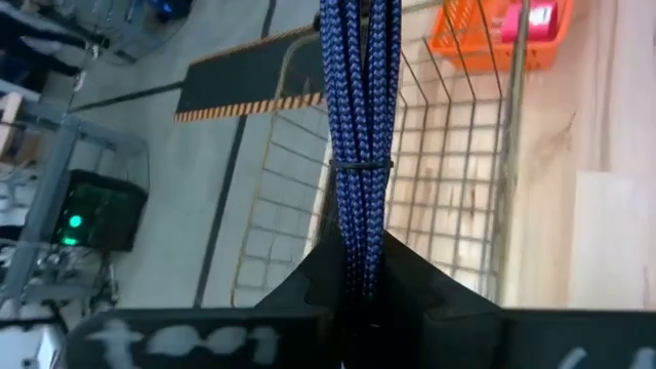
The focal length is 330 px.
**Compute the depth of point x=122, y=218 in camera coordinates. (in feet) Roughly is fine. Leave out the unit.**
8

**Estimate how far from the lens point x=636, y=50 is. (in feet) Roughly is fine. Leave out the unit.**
1

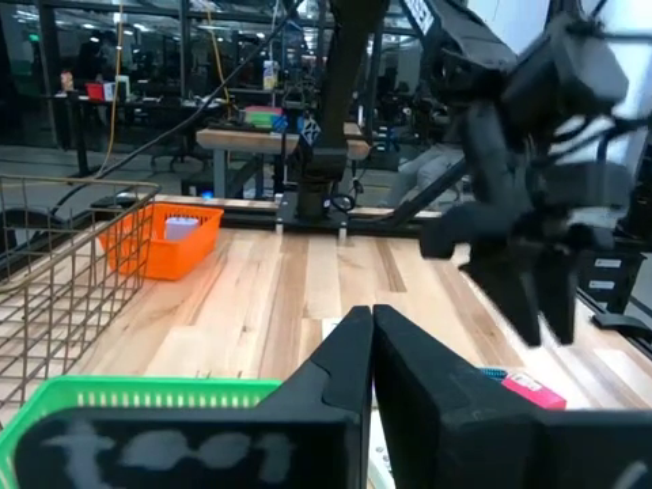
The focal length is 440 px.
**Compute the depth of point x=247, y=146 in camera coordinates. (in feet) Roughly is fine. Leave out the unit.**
7

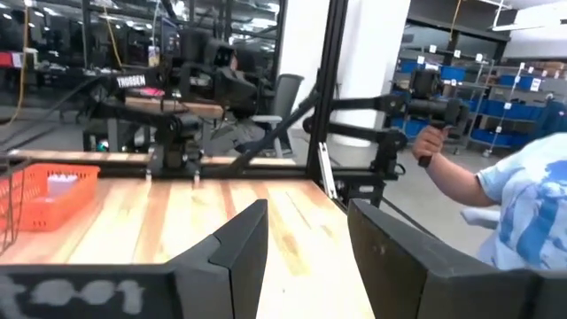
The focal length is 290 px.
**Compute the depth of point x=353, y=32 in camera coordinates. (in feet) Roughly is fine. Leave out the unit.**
12

